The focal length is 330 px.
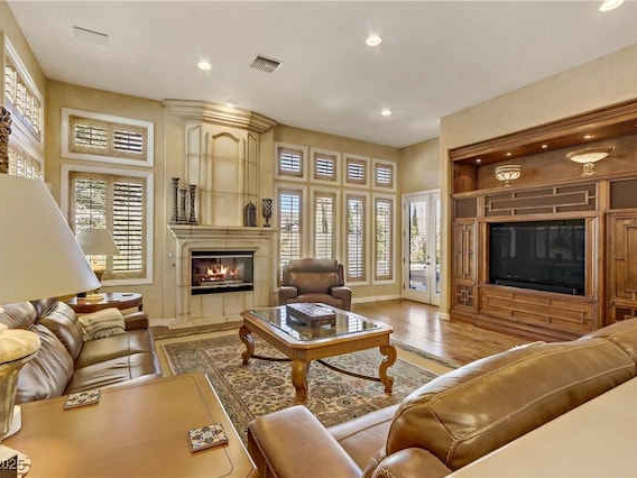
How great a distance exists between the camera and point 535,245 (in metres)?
4.47

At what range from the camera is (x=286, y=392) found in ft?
9.15

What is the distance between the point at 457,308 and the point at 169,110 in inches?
213

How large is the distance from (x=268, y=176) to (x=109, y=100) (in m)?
2.54

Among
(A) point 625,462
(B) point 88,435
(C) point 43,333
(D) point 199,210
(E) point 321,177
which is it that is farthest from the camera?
(E) point 321,177

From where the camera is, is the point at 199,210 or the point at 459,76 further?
the point at 199,210

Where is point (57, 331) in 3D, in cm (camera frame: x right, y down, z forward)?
(-179, 64, 228)

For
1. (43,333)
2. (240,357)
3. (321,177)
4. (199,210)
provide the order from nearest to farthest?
(43,333)
(240,357)
(199,210)
(321,177)

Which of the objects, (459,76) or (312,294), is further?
(312,294)

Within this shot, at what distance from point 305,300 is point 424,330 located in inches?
69.0

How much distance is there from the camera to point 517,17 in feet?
10.1

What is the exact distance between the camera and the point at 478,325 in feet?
16.0

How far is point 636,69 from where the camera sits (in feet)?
11.3

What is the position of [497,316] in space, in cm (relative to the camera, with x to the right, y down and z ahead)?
(255, 111, 470)

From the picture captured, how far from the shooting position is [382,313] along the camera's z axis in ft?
19.1

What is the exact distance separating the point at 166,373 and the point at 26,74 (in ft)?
11.4

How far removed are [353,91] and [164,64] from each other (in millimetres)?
2451

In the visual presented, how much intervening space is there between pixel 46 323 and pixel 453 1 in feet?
13.3

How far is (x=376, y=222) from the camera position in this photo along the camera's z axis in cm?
718

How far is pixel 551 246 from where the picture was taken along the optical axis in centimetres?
430

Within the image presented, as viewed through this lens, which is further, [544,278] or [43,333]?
[544,278]

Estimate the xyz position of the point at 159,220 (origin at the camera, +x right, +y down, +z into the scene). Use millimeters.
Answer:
(-2399, -277, 5021)

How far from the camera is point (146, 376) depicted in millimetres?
1818
